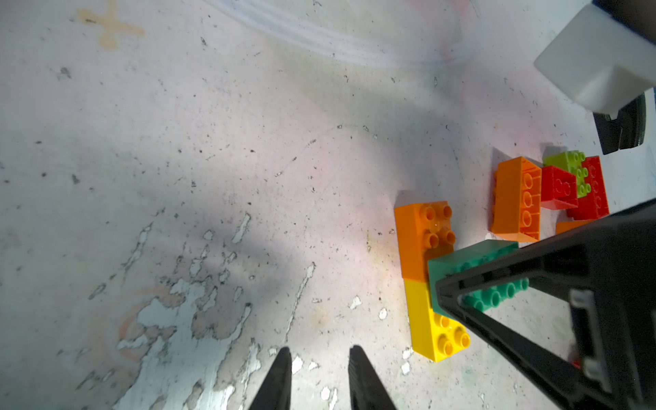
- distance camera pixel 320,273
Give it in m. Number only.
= 0.139
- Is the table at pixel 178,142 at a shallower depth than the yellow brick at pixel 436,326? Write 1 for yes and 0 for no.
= 1
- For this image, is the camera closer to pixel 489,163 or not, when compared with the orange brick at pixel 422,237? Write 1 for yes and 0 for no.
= 0
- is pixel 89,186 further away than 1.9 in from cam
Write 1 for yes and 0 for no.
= 1
